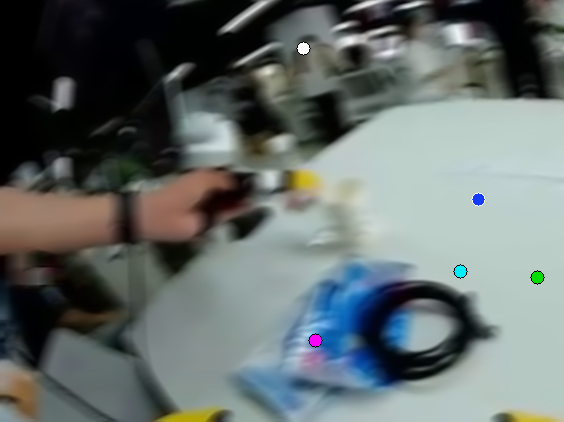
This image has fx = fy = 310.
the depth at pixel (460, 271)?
around 303 millimeters
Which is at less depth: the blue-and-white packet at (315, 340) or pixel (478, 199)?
the blue-and-white packet at (315, 340)
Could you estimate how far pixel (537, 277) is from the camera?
around 240 millimeters
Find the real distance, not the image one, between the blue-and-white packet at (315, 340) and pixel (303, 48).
around 3398 millimeters
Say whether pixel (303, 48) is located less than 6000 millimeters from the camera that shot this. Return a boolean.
true
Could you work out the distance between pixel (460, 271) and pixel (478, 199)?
around 163 millimeters
